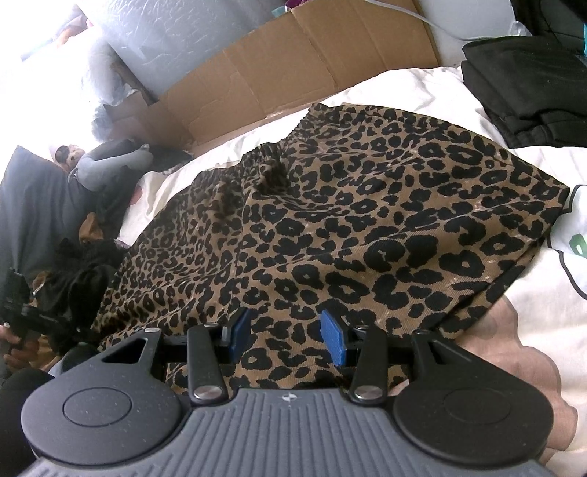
Input: Measure the straight-line distance from the white sheet seen at (404, 84) to pixel (117, 82). Write "can't see it" for anything that's not in the picture.
Output: about 0.851 meters
